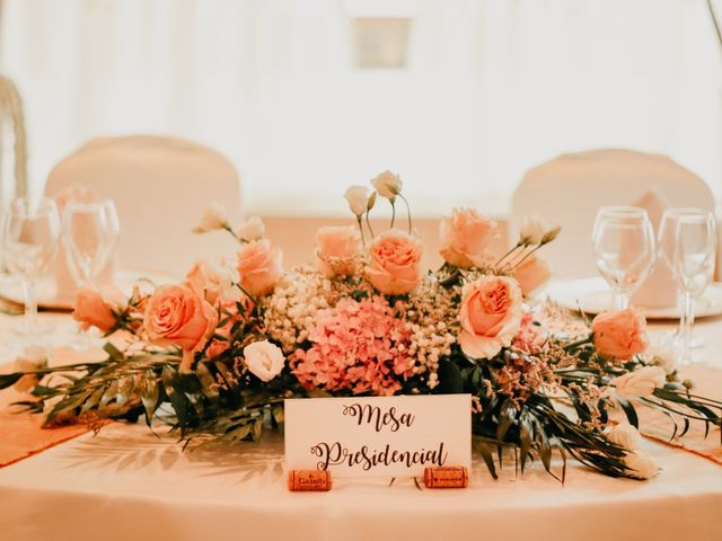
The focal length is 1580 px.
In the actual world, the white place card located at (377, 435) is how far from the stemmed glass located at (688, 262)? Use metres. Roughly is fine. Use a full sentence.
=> A string stretched from the white place card located at (377, 435) to the stemmed glass located at (688, 262) would measure 0.6 m.
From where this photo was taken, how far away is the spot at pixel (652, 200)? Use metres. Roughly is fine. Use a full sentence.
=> The spot at pixel (652, 200) lies at roughly 2.4 m from the camera.
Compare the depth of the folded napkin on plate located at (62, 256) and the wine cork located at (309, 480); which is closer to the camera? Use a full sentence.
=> Between the folded napkin on plate located at (62, 256) and the wine cork located at (309, 480), the one that comes first in depth is the wine cork.
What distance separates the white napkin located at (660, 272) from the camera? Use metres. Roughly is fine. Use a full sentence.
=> The distance from the camera to the white napkin located at (660, 272) is 2.4 m.
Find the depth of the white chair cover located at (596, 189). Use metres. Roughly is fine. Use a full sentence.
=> From where the picture was taken, the white chair cover located at (596, 189) is about 3.1 m away.
